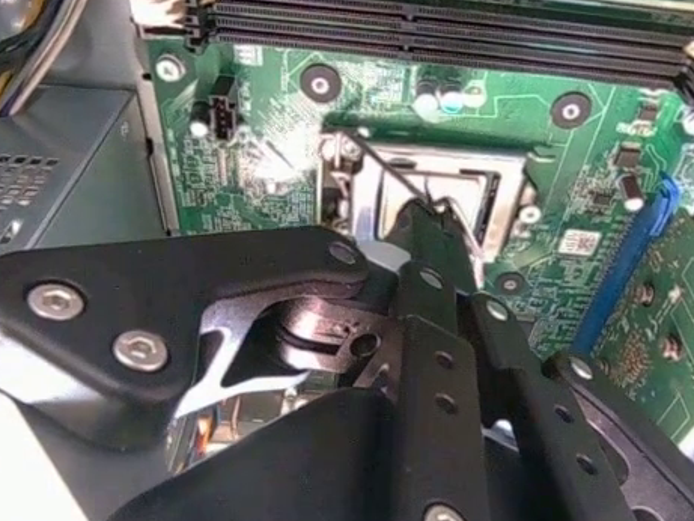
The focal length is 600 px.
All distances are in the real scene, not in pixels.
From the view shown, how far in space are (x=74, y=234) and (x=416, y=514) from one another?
0.135 metres

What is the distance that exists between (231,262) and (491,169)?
0.388 ft

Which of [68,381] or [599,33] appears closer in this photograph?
[68,381]

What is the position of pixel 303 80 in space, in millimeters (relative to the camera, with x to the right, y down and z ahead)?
(-13, -54, 180)

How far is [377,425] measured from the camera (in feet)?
0.269

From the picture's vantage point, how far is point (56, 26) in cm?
16.1

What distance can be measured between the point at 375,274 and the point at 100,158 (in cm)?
9.9

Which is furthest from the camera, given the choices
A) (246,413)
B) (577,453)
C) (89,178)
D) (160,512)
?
(246,413)

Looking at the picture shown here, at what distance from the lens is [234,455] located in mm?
71

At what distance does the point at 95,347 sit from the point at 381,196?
139mm

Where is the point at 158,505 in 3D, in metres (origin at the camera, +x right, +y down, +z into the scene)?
(-0.020, 0.026, 0.062)

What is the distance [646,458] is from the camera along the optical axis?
0.098 metres

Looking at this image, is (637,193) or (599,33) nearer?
(599,33)

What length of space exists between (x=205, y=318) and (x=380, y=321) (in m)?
0.038

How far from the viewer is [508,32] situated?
0.524ft

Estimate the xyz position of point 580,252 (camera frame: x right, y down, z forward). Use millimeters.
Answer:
(88, -3, 219)

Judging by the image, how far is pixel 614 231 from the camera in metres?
0.211

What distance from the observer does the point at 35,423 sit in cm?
7.0

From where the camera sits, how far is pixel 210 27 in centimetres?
16.2

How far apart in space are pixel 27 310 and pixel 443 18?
130 millimetres

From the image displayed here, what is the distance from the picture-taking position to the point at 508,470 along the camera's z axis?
0.085 meters

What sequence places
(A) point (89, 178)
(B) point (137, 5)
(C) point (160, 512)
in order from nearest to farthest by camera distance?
(C) point (160, 512) → (B) point (137, 5) → (A) point (89, 178)

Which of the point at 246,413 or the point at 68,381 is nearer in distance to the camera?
the point at 68,381
